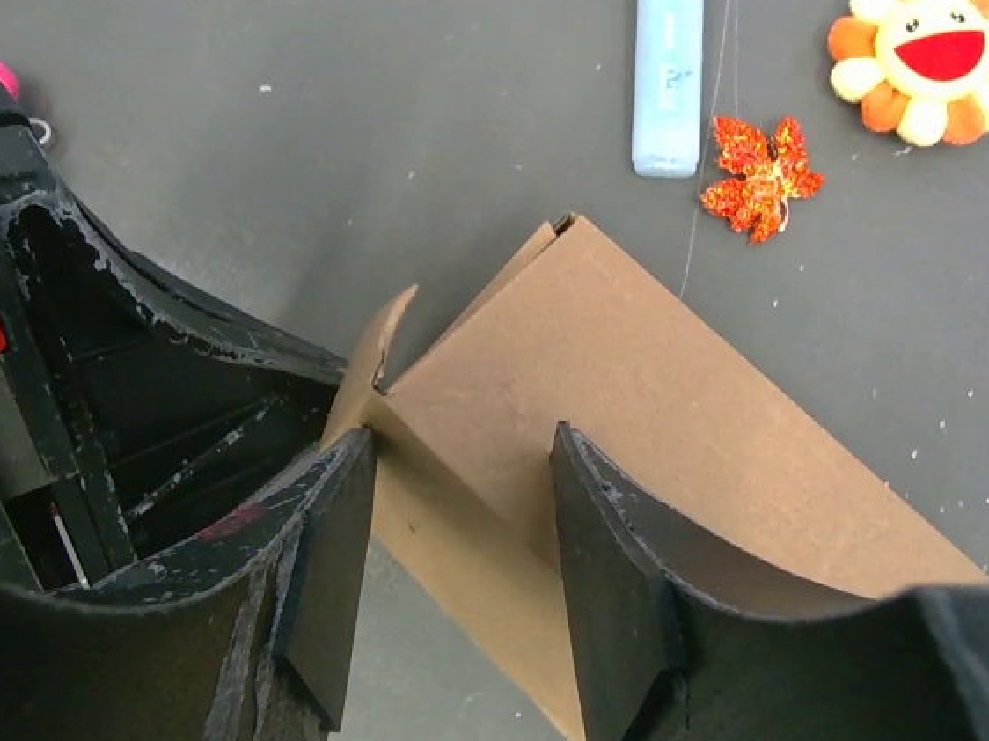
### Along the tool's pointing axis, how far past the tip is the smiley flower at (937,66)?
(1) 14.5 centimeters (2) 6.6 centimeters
1

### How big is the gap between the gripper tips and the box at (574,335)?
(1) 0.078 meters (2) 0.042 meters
2

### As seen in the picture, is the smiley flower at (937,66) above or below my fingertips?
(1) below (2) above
2

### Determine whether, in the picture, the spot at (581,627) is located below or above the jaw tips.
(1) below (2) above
1

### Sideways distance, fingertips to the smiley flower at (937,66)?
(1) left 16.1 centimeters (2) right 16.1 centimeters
2

